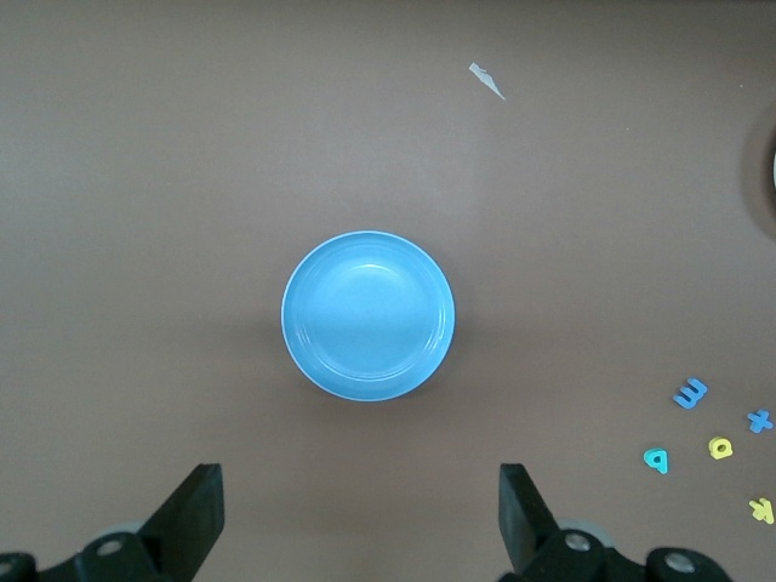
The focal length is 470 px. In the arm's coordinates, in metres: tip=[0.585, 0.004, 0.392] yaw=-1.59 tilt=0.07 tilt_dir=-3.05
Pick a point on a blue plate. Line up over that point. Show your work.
Blue plate: at (367, 315)
Where the gripper would land: (380, 298)
Offset right in the image ~ -0.016 m
Offset up in the image ~ -0.019 m
Image right, in the arm's axes = (cos(yaw), sin(yaw)) = (cos(-1.59), sin(-1.59)) = (-0.019, -1.000)
Image up, in the arm's axes = (-sin(yaw), cos(yaw)) = (1.000, -0.019)
Move = offset right * image right + offset up * image up = -0.016 * (-0.019, -1.000) + (-0.019) * (1.000, -0.019) = (-0.019, 0.016) m
Goal = tip + move = (0.585, 0.004) + (-0.019, 0.016) = (0.566, 0.020) m
Distance to move = sqrt((-0.019)**2 + 0.016**2) = 0.025 m
Already lined up (within 0.02 m)? 0.025 >= 0.02, so no
